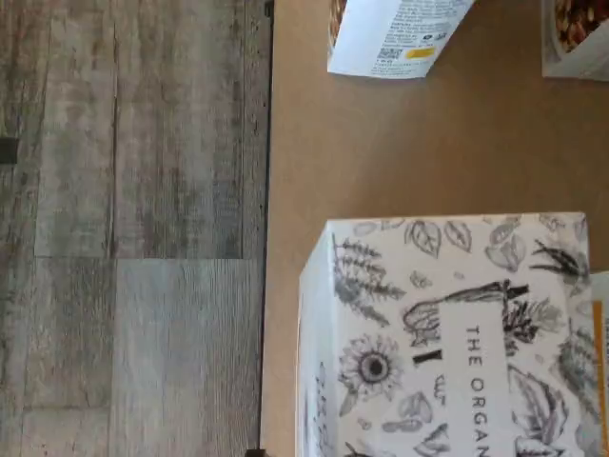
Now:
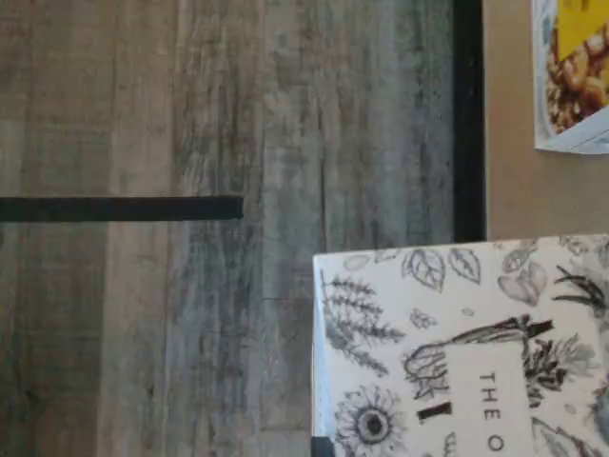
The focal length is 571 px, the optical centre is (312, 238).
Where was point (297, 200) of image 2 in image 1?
[83, 143]
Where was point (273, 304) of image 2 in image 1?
[47, 263]
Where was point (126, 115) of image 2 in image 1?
out of view
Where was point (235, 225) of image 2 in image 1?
[7, 171]
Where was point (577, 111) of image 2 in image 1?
[336, 9]
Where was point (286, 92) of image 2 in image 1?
[78, 20]
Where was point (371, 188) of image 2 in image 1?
[173, 130]
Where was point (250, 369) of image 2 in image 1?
[15, 339]
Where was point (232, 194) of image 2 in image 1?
[5, 136]
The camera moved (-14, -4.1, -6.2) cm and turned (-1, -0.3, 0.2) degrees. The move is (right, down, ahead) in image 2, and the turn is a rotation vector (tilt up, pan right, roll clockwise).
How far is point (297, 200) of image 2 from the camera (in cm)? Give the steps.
Match in image 1: (83, 143)
Lens distortion: small
With the camera's turn undone = (83, 143) rotated by (1, 0.3, -0.2) degrees = (85, 134)
Shift in x = 85 - 297 = -212 px
Pixels from centre = 85 - 312 = -227 px
Depth = (focal length × move right - pixels from centre × move ahead) / shift = (571 × (-14) - (-227) × (-6.2)) / (-212) = (-7994 - 1407.4) / (-212) = -9401.4 / (-212) = 44.3 cm
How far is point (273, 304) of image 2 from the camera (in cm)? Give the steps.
Match in image 1: (47, 263)
Lens distortion: small
With the camera's turn undone = (47, 263) rotated by (1, 0.3, -0.2) degrees = (51, 254)
Shift in x = 51 - 273 = -222 px
Pixels from centre = 51 - 312 = -261 px
Depth = (focal length × move right - pixels from centre × move ahead) / shift = (571 × (-14) - (-261) × (-6.2)) / (-222) = (-7994 - 1618.2) / (-222) = -9612.2 / (-222) = 43.3 cm
